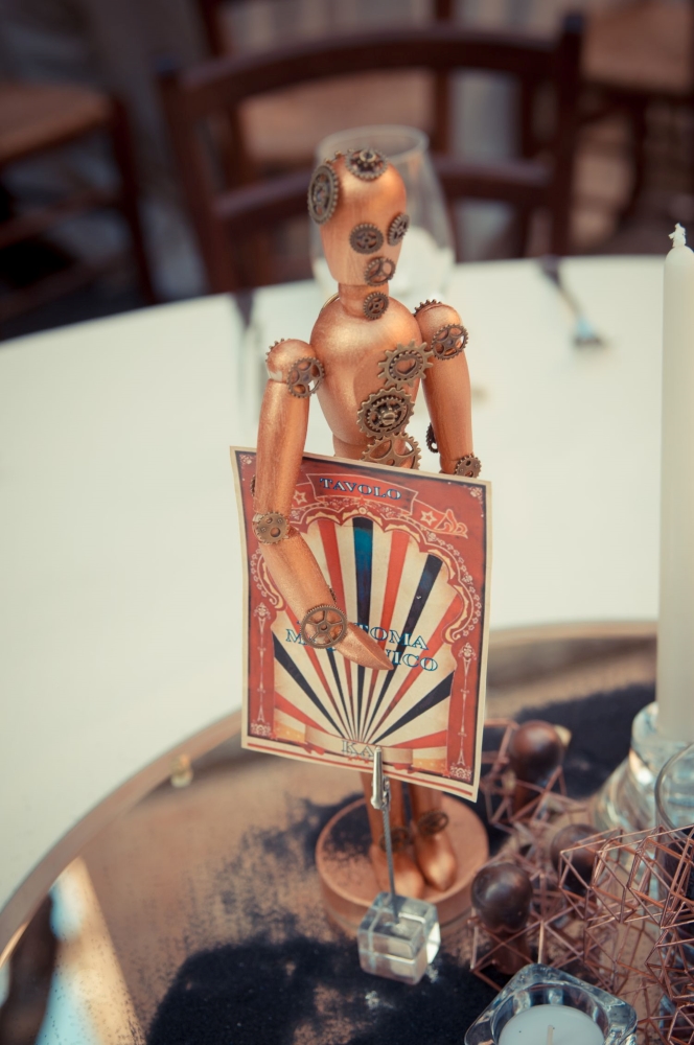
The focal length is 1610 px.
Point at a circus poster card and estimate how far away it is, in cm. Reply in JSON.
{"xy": [394, 601], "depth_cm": 64.6}
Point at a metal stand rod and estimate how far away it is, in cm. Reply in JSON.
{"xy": [384, 808], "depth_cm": 66.4}
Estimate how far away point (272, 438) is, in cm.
60.2
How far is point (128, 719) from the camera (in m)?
0.843
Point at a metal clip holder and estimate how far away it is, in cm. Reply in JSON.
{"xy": [396, 916], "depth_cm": 67.1}
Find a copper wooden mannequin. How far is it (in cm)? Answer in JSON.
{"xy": [363, 426], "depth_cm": 61.7}
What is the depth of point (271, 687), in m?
0.678
